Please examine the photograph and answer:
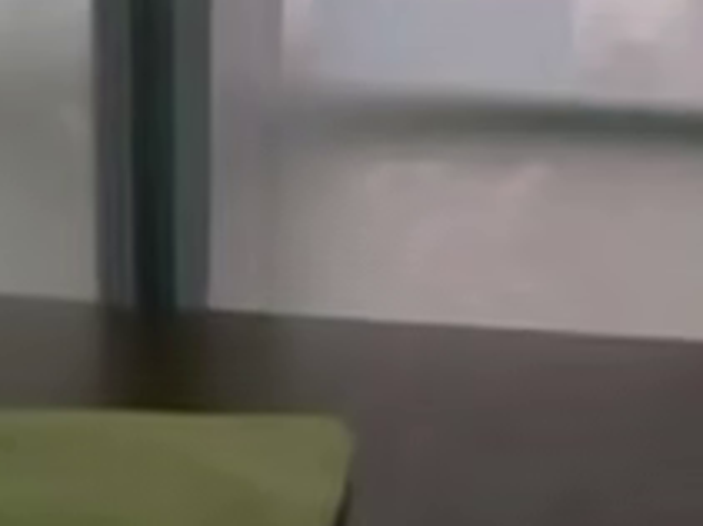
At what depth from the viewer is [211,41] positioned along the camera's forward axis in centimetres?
93.9

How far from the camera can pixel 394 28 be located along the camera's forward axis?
0.922m

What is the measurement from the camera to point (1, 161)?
0.976m

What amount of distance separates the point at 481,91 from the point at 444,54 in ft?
0.140

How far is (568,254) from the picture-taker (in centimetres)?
92.8

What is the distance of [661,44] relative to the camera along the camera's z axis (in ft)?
2.937

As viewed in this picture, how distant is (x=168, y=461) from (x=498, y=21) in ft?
1.886

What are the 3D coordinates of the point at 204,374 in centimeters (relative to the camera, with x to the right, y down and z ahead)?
(-8.1, 6.4, 63.3)

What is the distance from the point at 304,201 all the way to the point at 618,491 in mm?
523

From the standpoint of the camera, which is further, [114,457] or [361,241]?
[361,241]

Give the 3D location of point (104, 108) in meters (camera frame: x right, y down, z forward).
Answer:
(-0.202, -0.128, 0.957)

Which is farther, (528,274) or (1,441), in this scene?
(528,274)

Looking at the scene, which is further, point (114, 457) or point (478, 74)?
point (478, 74)

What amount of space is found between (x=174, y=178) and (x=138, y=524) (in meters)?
0.594

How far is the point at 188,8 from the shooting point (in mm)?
945

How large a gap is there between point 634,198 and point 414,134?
0.634 ft

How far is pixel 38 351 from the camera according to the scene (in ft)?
2.200

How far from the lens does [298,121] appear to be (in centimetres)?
94.3

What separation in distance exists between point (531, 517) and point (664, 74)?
0.554 m

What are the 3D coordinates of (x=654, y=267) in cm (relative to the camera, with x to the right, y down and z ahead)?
(26.1, 0.4, 92.0)

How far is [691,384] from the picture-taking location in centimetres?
64.2
